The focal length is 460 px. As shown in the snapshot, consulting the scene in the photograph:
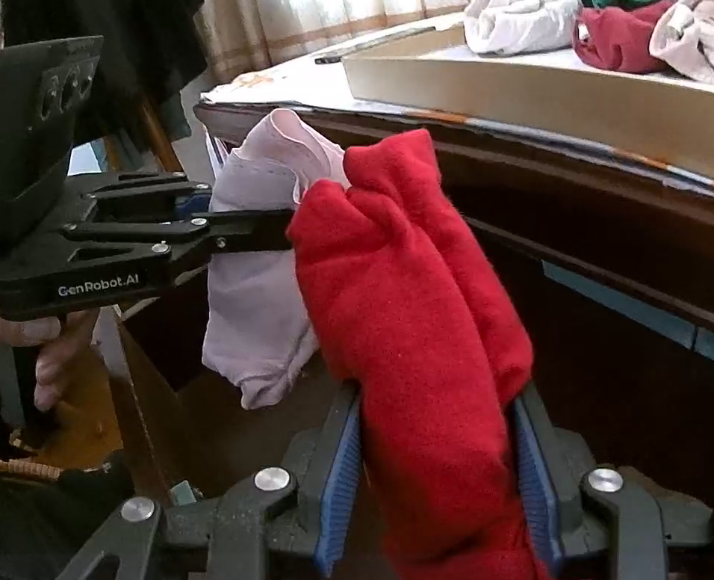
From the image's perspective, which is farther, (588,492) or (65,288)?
(65,288)

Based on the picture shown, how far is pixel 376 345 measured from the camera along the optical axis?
0.11 meters

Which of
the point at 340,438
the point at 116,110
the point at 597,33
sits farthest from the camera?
the point at 116,110

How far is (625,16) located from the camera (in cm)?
19.6

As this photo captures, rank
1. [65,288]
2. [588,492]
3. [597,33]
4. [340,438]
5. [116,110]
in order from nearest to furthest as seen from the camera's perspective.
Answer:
[588,492]
[340,438]
[65,288]
[597,33]
[116,110]

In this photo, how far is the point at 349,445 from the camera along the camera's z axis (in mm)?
98

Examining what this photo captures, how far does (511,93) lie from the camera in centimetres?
16.7

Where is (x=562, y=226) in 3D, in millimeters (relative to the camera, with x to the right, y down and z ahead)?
(79, -24, 164)

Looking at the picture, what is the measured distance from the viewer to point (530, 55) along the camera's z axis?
0.971 ft

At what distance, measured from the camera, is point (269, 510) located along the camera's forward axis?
0.248 feet

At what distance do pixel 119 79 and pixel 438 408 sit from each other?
131.4 centimetres

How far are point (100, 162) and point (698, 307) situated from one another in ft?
5.29

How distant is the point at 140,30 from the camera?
40.68 inches

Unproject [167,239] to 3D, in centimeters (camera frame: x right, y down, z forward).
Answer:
(-8.1, -2.0, 18.3)

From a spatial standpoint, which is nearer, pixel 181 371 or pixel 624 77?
pixel 624 77

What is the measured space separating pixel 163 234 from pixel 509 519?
0.17 metres

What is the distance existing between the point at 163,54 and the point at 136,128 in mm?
274

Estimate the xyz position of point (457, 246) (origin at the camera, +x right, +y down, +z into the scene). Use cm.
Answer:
(2.5, -1.1, 11.5)

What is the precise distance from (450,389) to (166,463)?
16.2 centimetres

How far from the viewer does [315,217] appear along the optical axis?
122 mm

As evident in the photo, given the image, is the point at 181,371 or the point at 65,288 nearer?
the point at 65,288

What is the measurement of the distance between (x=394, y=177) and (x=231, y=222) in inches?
4.15

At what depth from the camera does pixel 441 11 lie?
0.80 meters
